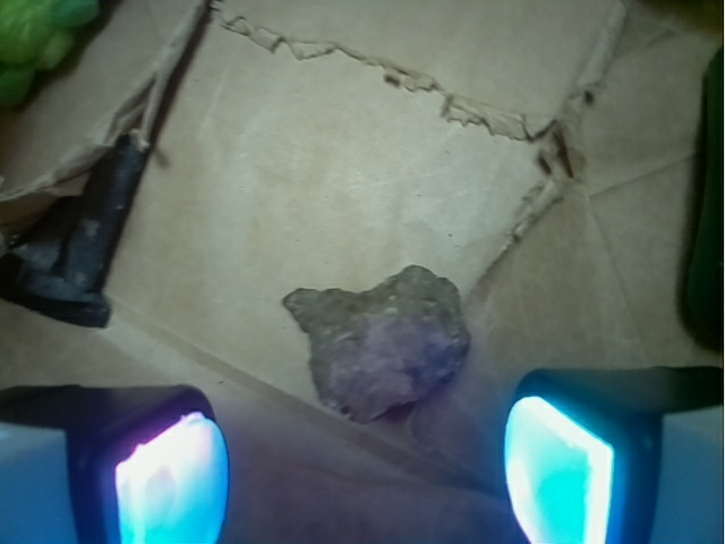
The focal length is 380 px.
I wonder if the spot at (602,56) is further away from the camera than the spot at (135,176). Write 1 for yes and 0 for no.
0
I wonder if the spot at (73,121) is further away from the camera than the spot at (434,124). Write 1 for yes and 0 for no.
1
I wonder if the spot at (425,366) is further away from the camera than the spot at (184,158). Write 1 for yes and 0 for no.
0
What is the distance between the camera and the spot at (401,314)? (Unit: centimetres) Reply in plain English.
7.1 cm, roughly.
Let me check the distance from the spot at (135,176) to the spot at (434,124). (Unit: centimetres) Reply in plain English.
roughly 8.9 cm
